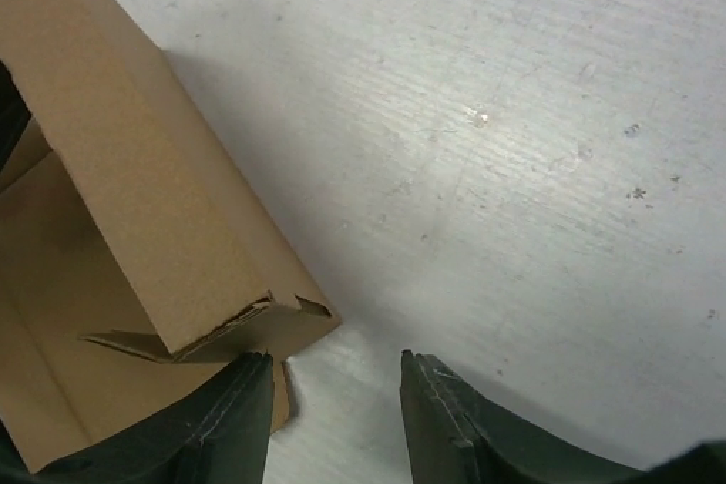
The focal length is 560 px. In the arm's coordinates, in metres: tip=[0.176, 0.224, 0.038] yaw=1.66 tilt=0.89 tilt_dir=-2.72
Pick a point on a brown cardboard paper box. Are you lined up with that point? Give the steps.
Brown cardboard paper box: at (121, 296)
Spot straight below the gripper: (374, 324)
Gap right in the picture ≈ -0.093 m
Gap up in the picture ≈ 0.007 m
Picture right, in the arm's axes = (cos(yaw), sin(yaw)) = (cos(1.66), sin(1.66)) = (-0.089, 0.996)
Picture up, in the arm's axes = (-sin(yaw), cos(yaw)) = (-0.996, -0.089)
Move = gap right × picture right + gap up × picture up = -0.093 × (-0.089, 0.996) + 0.007 × (-0.996, -0.089) = (0.001, -0.093) m
Target = tip + move = (0.176, 0.224) + (0.001, -0.093) = (0.177, 0.131) m
Length of the move = √(0.001² + (-0.093)²) = 0.093 m
Lined up (within 0.02 m)? 0.093 ≥ 0.02, so no
